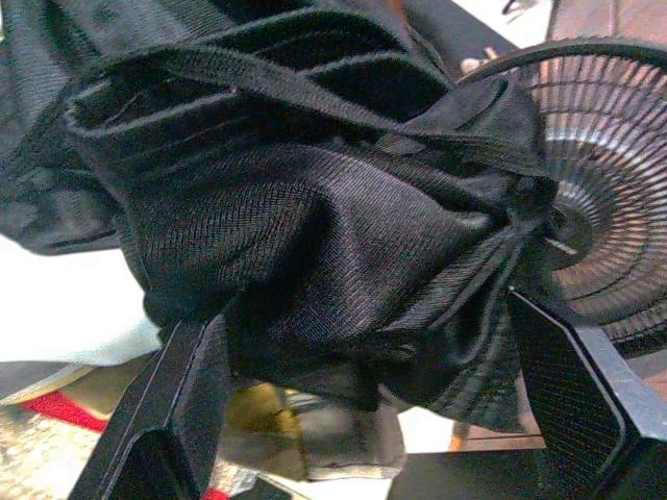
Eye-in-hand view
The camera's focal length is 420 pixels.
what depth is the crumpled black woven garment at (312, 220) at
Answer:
About 3.5 inches from the camera.
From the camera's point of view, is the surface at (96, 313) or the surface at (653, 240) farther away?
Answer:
The surface at (653, 240), it's more distant.
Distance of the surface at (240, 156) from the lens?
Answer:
I'd estimate 3.7 inches.
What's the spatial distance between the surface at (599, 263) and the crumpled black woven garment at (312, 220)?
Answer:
Roughly 16.2 inches.
